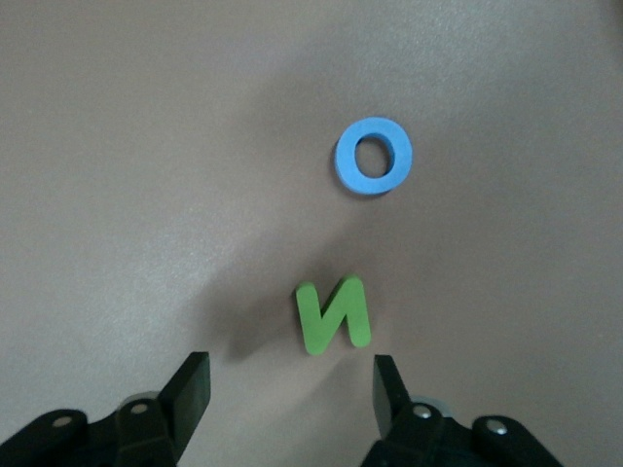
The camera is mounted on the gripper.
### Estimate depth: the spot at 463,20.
163mm

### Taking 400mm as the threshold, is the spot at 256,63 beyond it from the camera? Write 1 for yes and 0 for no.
0

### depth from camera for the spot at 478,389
180mm

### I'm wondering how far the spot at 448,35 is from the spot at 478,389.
164mm

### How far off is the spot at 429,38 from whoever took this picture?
163mm

